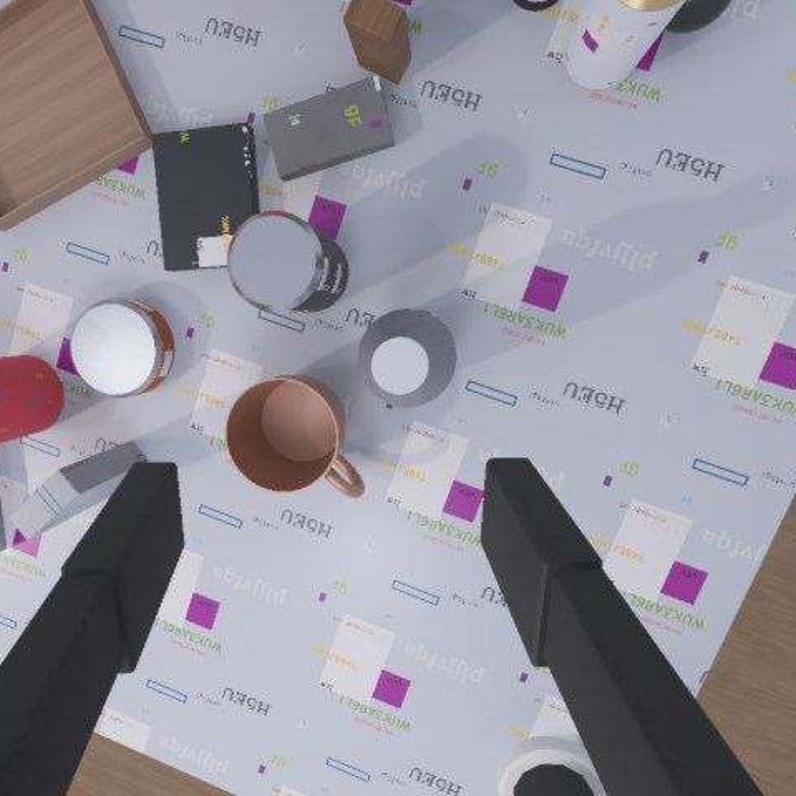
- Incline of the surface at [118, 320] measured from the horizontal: 0°
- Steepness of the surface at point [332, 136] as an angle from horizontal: 0°
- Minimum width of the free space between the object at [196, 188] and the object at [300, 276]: 0.3 inches
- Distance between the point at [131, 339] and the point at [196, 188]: 5.4 inches
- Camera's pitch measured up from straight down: 9°
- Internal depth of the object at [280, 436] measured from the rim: 2.9 inches
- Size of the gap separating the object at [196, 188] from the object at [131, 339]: 1.4 inches
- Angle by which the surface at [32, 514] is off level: 0°
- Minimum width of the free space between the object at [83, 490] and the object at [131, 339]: 1.7 inches
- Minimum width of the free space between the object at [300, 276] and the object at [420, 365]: 1.8 inches
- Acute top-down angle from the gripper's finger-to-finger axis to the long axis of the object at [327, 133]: 15°
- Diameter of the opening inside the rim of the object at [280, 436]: 3.4 inches
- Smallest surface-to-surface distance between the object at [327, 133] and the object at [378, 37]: 0.2 inches
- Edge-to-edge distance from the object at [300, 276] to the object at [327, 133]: 1.8 inches
